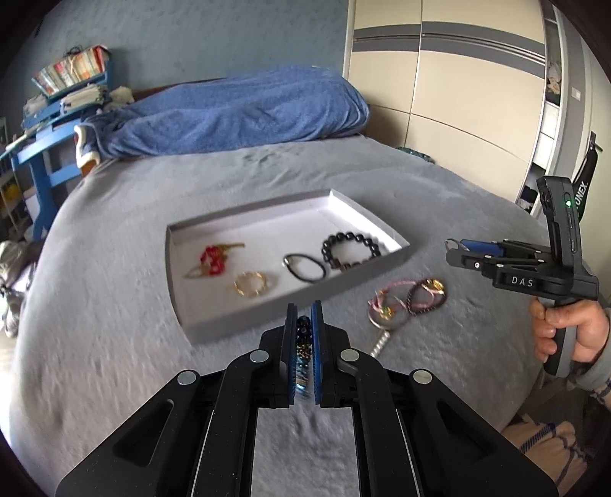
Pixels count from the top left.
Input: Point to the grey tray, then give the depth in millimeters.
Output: x=248, y=317, 210 millimeters
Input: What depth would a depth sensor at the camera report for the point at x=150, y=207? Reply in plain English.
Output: It's 423 millimeters away.
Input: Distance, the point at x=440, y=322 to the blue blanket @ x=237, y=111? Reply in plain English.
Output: Looks like 1034 millimeters.
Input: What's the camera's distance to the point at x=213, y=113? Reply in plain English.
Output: Estimated at 821 millimeters.
